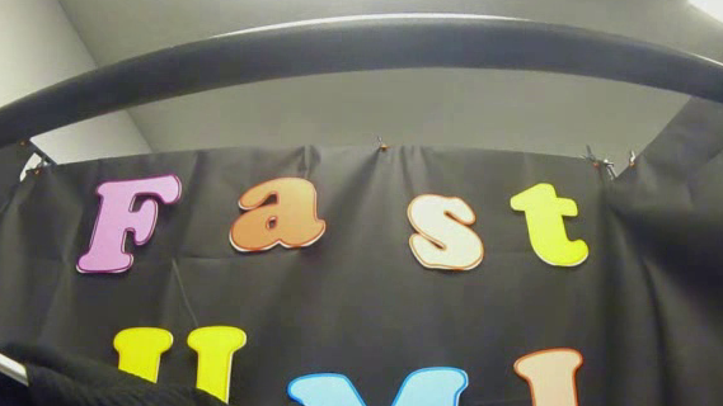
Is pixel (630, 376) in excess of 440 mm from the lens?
Yes.
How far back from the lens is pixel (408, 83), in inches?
94.1
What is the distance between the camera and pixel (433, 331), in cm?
74.6
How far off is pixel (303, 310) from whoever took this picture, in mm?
776
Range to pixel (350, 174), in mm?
1084
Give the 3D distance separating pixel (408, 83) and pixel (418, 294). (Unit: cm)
190.9
